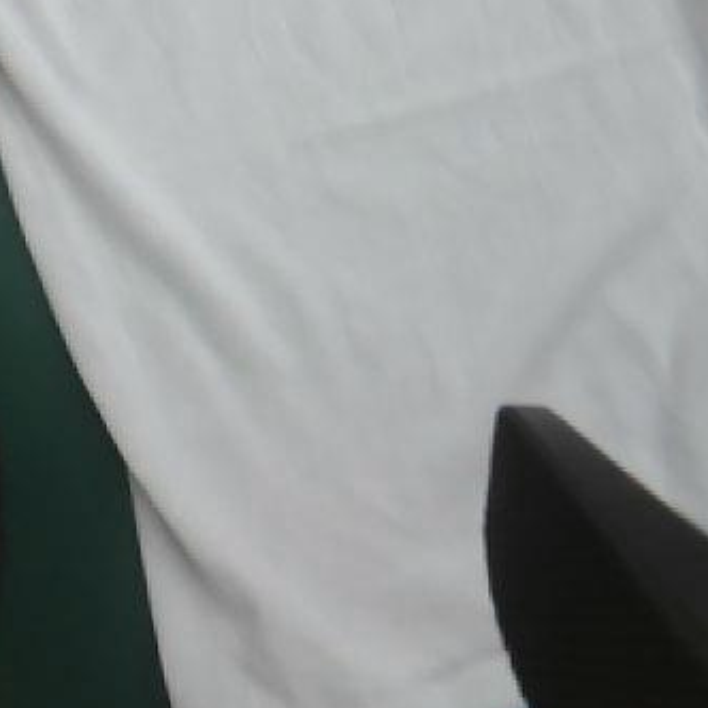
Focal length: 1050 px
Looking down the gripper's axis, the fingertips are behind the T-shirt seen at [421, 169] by 24.3 centimeters.
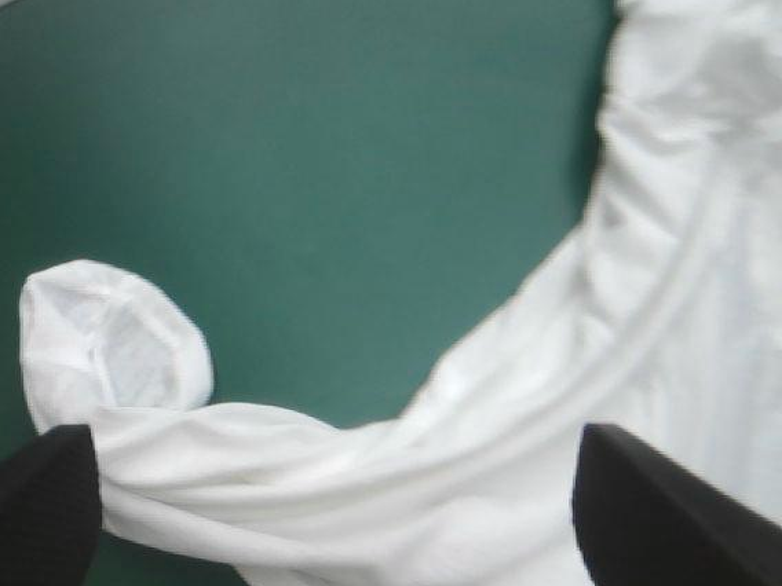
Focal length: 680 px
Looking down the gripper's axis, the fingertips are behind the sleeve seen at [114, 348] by 22.0 centimeters.
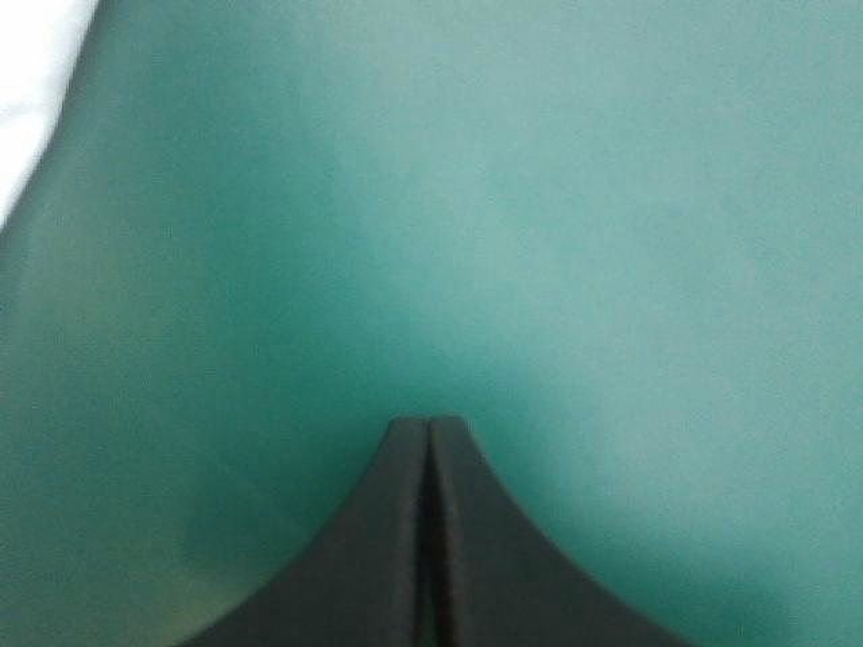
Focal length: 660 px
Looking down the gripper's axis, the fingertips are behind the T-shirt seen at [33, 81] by 5.0 centimeters.
